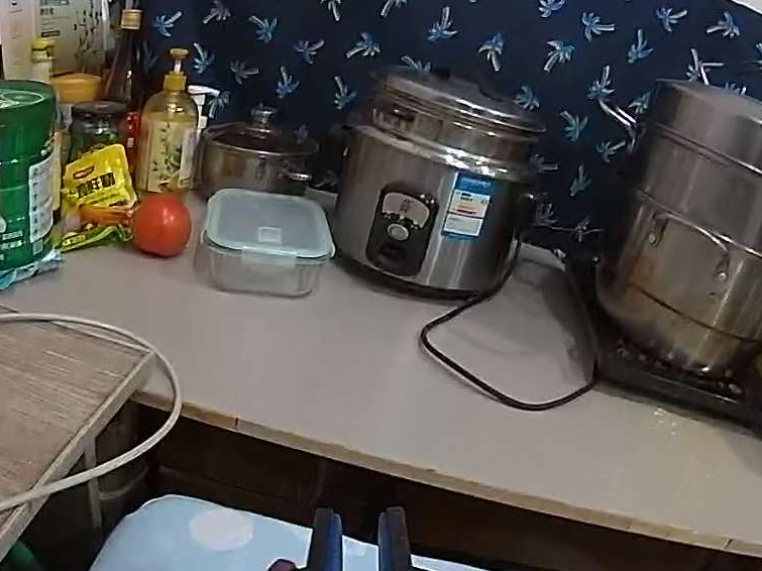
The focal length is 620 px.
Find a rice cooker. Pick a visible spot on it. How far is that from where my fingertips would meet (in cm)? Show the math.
Where the fingertips would meet: pixel (359, 526), depth ≈ 13.1 cm
Rice cooker: pixel (434, 208), depth ≈ 69.4 cm
Forward = object depth - fingertip depth = 69.4 - 13.1 = 56.3 cm
Right of the fingertips ≈ 8.5 cm
Down from the fingertips ≈ -21.4 cm
Total distance = sqrt(forward^2 + right^2 + down^2) = sqrt(56.3^2 + 8.5^2 + (-21.4)^2) = 60.8 cm
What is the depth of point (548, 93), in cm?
86.9
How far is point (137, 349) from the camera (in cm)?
50.8
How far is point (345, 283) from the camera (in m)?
0.766
